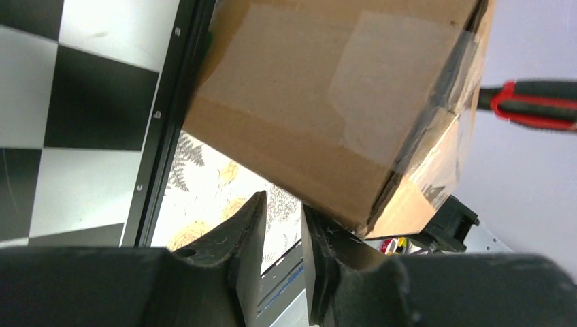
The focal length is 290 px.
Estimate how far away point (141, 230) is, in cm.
14.5
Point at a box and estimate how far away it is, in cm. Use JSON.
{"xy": [333, 101], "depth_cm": 10.6}
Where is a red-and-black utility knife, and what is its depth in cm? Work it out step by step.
Position in the image: (535, 103)
Edge pixels: (527, 80), (527, 126)
Span in the image = 126 - 80 = 46 px
Actual span: about 2.9 cm
Distance from the camera = focal length * actual span / span in the image = 290 * 2.9 / 46 = 18.3 cm
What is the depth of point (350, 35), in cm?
10.4
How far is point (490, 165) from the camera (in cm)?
66.8
